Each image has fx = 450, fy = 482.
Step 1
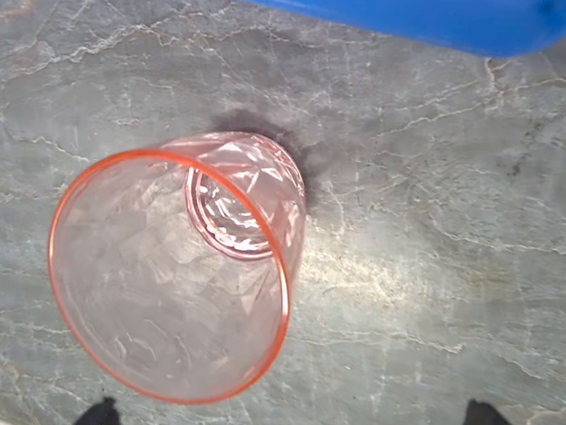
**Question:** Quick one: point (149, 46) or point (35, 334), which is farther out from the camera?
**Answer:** point (35, 334)

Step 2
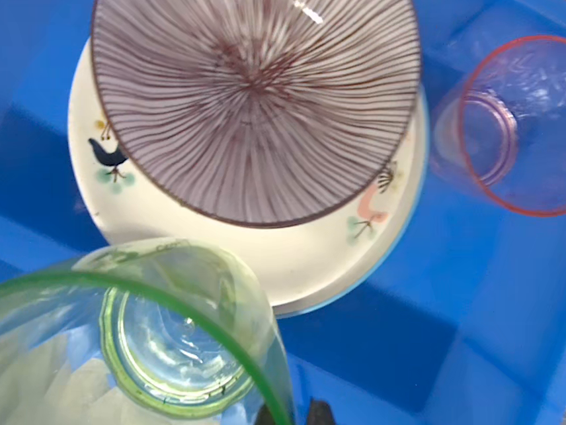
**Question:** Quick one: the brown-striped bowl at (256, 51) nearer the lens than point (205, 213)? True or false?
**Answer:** false

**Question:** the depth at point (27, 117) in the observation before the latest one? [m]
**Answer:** roughly 0.245m

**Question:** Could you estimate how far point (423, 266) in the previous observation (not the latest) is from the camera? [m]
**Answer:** roughly 0.219m

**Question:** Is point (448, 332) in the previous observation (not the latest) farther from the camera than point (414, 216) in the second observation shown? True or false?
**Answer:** false

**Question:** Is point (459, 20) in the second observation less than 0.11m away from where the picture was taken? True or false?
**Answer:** false

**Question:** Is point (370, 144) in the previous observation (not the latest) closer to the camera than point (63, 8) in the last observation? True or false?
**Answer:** true

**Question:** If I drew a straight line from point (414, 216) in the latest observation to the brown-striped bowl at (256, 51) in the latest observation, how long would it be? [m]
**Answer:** roughly 0.168m

